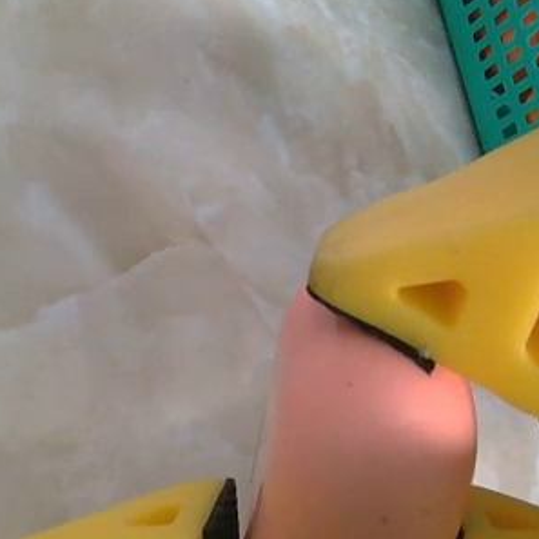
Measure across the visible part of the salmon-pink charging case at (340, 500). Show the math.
Real size ≈ 2.1 cm
Edge pixels: (260, 487), (462, 522)
Apparent size = √((462 - 260)² + (522 - 487)²) = 205 px
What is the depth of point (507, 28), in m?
0.327
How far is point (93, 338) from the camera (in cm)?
14.8
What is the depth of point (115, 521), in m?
0.076
